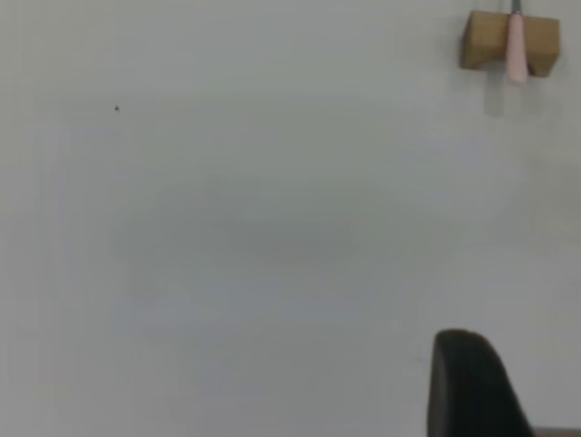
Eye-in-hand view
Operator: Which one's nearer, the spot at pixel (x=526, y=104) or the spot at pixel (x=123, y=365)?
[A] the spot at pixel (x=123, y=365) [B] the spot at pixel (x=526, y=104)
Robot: [A] the spot at pixel (x=123, y=365)
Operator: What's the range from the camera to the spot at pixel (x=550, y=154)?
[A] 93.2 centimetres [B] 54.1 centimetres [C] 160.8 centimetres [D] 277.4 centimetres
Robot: [B] 54.1 centimetres
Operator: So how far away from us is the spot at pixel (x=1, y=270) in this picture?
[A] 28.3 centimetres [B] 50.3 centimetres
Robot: [B] 50.3 centimetres
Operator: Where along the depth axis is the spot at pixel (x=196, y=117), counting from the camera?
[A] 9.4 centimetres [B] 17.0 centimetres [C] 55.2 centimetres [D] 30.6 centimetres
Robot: [C] 55.2 centimetres
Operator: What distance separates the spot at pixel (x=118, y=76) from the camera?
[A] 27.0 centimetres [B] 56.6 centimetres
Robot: [B] 56.6 centimetres
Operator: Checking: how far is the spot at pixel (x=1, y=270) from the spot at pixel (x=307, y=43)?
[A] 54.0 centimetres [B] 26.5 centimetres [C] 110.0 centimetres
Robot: [B] 26.5 centimetres
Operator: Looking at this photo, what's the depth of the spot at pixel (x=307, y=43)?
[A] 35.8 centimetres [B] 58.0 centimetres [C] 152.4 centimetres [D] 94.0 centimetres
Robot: [B] 58.0 centimetres
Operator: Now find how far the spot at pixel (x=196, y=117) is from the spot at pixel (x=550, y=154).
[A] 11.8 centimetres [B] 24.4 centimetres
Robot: [B] 24.4 centimetres
